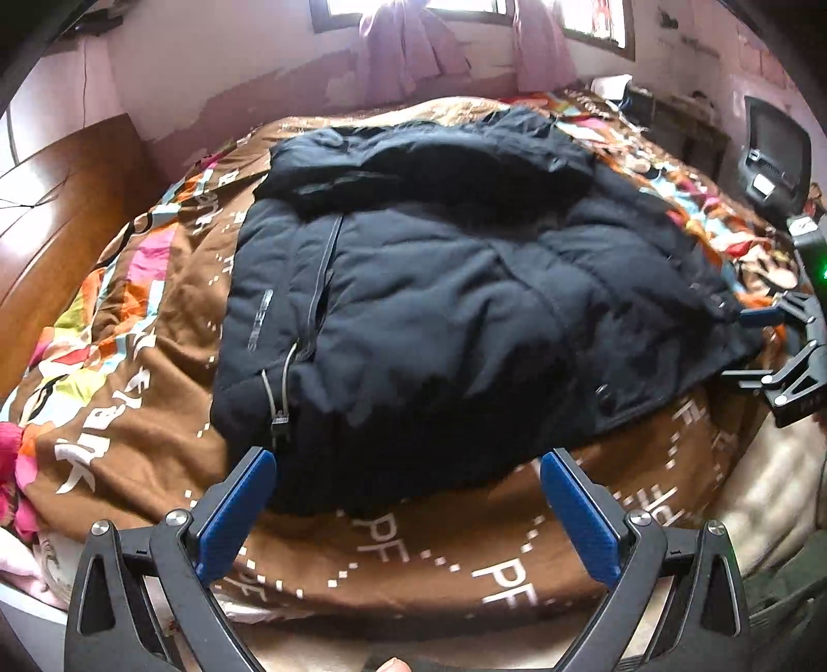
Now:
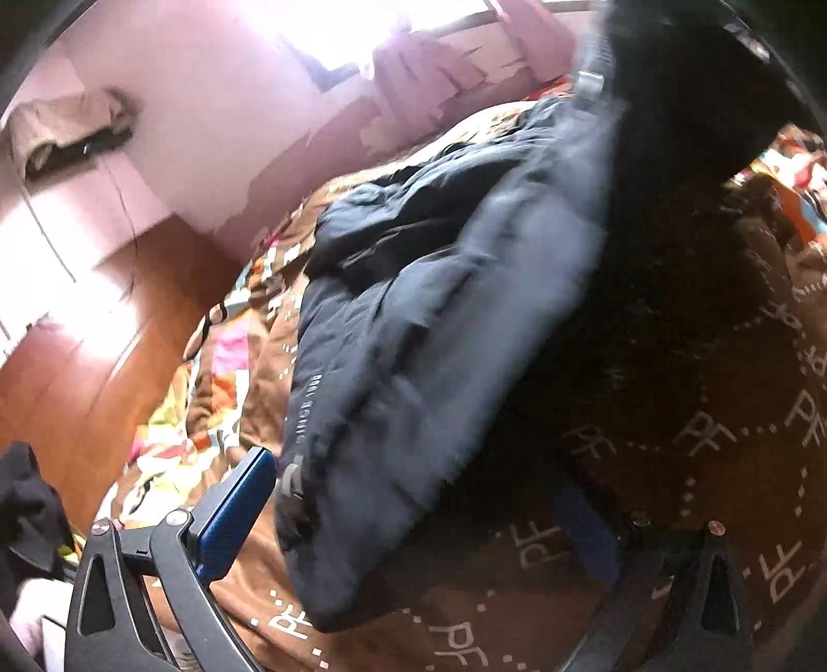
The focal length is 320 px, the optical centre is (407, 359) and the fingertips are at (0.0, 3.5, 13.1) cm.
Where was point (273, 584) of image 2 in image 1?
[190, 484]
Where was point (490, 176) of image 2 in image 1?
[456, 156]
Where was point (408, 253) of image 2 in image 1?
[360, 198]
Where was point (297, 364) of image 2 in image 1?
[237, 273]
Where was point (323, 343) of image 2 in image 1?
[272, 261]
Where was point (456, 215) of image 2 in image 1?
[416, 179]
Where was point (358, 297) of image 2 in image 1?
[308, 225]
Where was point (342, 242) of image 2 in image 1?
[303, 172]
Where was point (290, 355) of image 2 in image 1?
[223, 264]
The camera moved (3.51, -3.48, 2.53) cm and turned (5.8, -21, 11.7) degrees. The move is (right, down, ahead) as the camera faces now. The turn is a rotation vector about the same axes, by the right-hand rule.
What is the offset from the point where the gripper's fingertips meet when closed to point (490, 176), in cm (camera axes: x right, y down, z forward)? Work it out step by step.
Same point in image 1: (456, 156)
Lens distortion: too large to triangulate
Estimated depth ≈ 26.3 cm
Right of the camera ≈ 8.0 cm
Down from the camera ≈ -17.6 cm
From the fingertips = (right, down, depth) − fingertips = (8.0, -17.6, 26.3) − (0.0, 3.5, 13.1) = (8.0, -21.1, 13.2) cm
Between the fingers? no
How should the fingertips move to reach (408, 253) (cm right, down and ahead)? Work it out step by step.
Same point in image 1: (360, 198)
Lens distortion: too large to triangulate
Estimated depth ≈ 29.0 cm
Right of the camera ≈ 0.0 cm
Down from the camera ≈ -10.0 cm
From the fingertips = (right, down, depth) − fingertips = (0.0, -10.0, 29.0) − (0.0, 3.5, 13.1) = (0.0, -13.5, 15.9) cm
Between the fingers? no
